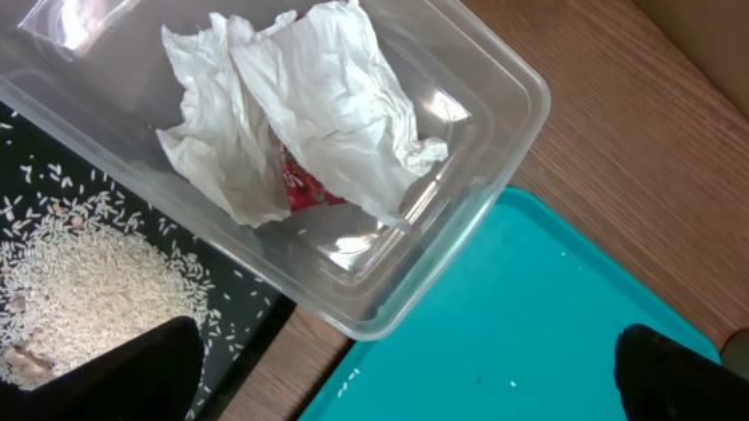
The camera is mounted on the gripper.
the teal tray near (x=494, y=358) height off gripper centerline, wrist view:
down by 21.4 cm
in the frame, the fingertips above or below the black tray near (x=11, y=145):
below
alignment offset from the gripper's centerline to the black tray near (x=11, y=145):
left by 27.2 cm and down by 2.9 cm
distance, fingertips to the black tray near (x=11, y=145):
34.1 cm
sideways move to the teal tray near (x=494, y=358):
right by 6.8 cm
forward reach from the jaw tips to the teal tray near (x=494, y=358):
19.2 cm
